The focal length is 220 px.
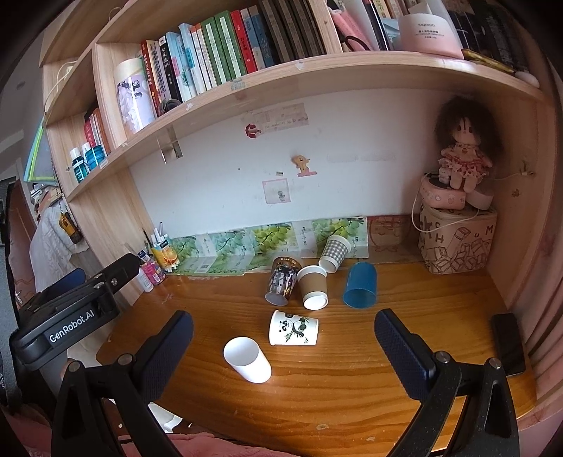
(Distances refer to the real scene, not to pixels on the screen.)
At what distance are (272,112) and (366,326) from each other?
0.538m

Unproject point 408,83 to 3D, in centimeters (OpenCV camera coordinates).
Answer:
(23.4, -31.2, 27.0)

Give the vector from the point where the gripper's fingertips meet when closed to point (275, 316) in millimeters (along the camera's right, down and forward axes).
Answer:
(-19, 94, 268)

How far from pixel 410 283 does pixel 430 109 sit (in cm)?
43.7

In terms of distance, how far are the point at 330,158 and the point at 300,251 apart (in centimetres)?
30.3

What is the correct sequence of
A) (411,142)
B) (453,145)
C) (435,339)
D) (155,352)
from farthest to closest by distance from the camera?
1. (411,142)
2. (453,145)
3. (435,339)
4. (155,352)

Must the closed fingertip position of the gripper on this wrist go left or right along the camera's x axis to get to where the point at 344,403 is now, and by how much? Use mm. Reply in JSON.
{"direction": "right", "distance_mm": 98}

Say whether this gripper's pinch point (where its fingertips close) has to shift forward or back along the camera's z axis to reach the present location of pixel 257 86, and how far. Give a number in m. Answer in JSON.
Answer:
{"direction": "forward", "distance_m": 0.072}

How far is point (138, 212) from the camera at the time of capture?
697 mm

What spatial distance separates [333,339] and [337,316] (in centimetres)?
5.9

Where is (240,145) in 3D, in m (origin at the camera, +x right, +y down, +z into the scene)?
(-0.119, -0.278, 0.531)

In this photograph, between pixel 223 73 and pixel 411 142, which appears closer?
pixel 223 73

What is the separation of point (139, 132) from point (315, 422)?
0.543 m

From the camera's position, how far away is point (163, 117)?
0.231 metres

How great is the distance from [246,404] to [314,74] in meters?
0.513

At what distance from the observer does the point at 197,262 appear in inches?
30.71

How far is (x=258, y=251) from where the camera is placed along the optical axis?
727mm

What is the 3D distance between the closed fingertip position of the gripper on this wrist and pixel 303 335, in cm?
27.6

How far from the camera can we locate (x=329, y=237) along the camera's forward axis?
0.592 metres

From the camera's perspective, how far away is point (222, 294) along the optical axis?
1.966 feet

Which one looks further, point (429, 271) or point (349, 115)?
point (429, 271)

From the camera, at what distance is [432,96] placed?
333 mm

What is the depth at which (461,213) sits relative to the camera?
36.6cm

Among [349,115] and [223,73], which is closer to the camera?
[223,73]

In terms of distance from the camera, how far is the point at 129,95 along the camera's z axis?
0.772 ft

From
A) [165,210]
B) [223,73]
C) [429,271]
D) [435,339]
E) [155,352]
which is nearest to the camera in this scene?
[155,352]

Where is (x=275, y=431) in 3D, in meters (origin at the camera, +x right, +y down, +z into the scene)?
(-0.015, 0.302, 0.263)
